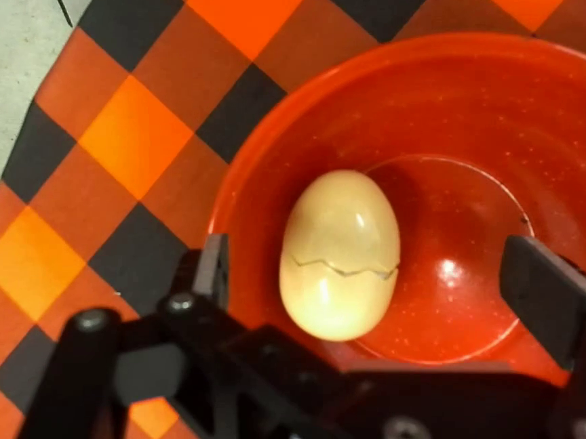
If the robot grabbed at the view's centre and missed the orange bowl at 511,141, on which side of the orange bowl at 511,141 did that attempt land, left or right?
Left.
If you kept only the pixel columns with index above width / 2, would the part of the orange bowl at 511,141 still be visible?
Yes.
